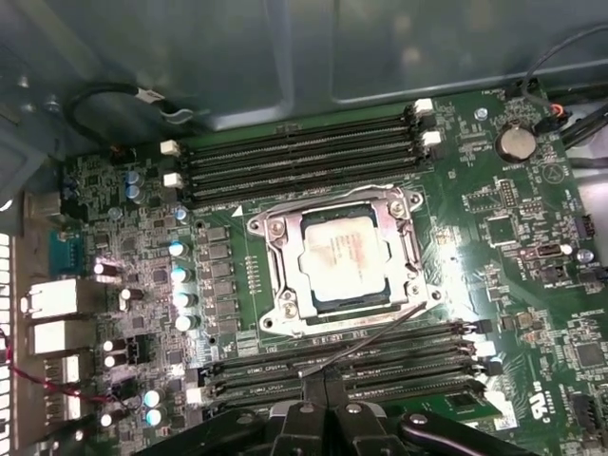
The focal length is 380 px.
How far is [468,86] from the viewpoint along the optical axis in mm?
228

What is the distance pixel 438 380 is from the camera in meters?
0.194

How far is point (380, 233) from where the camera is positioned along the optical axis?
0.209 meters

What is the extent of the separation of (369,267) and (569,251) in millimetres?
108

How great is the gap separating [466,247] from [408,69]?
10.4cm

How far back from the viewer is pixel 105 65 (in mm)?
167

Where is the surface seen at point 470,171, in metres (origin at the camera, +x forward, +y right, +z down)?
(0.222, 0.100, -0.036)

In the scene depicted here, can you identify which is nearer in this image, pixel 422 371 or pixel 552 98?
pixel 422 371

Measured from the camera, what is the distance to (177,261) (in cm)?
21.6

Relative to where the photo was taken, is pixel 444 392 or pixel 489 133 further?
pixel 489 133

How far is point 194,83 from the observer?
19.0 centimetres

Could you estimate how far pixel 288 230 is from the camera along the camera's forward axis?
212 millimetres

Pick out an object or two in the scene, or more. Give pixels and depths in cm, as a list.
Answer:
- green circuit board (532,190): 21.9 cm
- dull silver square cpu (340,256): 20.7 cm
- thin silver cpu cover (284,276): 20.9 cm
- thin lever (380,332): 20.4 cm

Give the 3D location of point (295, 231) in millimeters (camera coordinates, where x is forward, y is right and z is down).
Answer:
(212, -3, 0)

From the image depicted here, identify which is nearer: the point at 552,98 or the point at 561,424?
the point at 561,424

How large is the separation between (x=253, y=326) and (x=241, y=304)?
0.54 inches

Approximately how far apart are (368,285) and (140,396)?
137mm

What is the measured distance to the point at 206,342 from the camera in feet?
0.679
